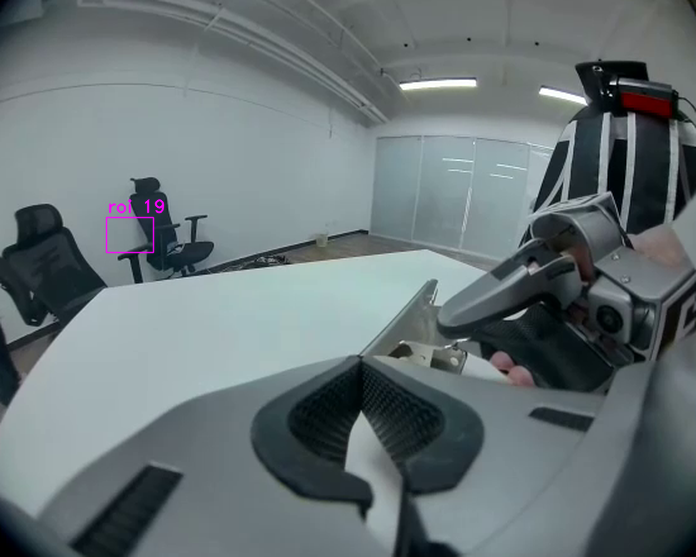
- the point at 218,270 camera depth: 2.12 m
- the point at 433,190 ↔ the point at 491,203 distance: 1.19 m
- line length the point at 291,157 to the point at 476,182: 3.33 m
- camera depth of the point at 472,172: 2.91 m
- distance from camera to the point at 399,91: 2.84 m
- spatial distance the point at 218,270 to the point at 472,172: 4.48 m
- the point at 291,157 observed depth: 2.46 m
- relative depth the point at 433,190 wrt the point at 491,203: 0.54 m
